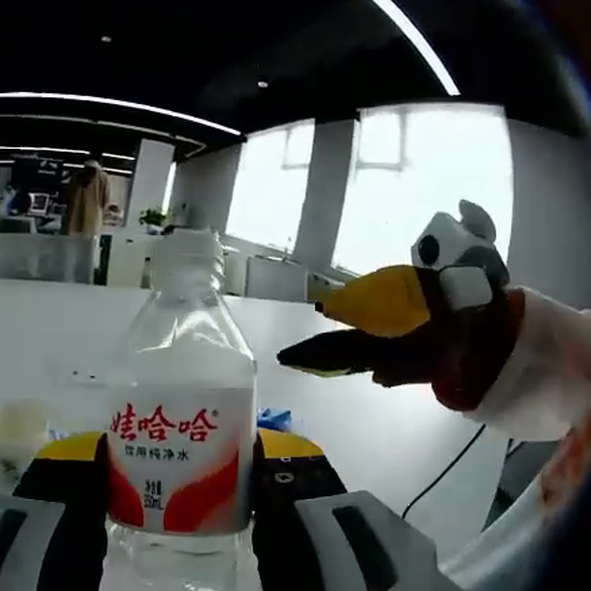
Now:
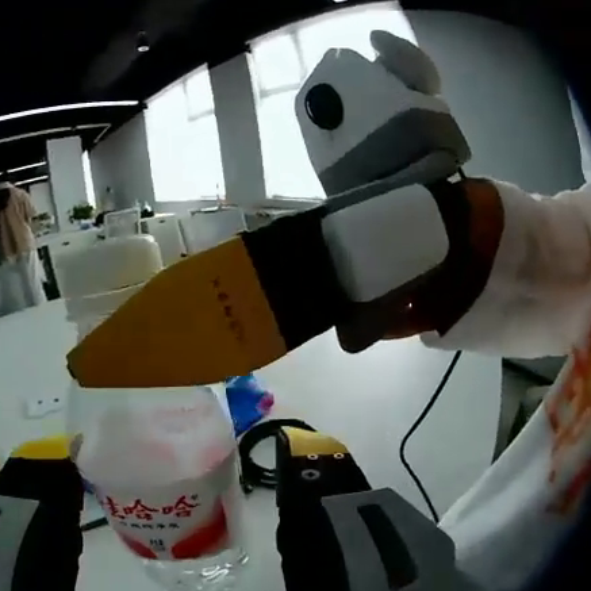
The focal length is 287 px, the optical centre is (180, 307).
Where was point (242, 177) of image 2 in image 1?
[314, 239]
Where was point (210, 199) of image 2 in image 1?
[277, 249]
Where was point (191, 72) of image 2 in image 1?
[298, 122]
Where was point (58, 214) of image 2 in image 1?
[130, 211]
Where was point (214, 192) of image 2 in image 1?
[283, 244]
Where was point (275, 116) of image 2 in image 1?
[363, 191]
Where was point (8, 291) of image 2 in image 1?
[62, 262]
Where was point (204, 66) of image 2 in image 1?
[312, 121]
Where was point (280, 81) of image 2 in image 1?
[378, 158]
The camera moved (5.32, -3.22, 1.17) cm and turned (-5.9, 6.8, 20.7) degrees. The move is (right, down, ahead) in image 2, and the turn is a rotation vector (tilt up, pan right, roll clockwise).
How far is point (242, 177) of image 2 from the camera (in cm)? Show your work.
Match in image 1: (314, 239)
Lens distortion: too large to triangulate
Estimated depth ≈ 276.8 cm
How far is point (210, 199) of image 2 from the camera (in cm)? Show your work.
Match in image 1: (277, 249)
Lens distortion: too large to triangulate
Estimated depth ≈ 330.7 cm
